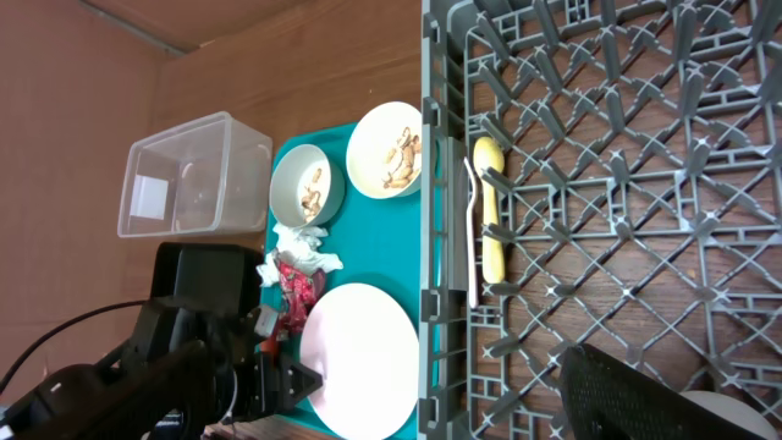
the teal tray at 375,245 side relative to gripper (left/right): left
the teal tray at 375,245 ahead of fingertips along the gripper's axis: 38.8 cm
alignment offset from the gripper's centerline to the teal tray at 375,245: left 1.8 cm, down 17.7 cm
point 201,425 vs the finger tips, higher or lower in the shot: lower
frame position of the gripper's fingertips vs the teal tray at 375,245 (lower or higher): lower
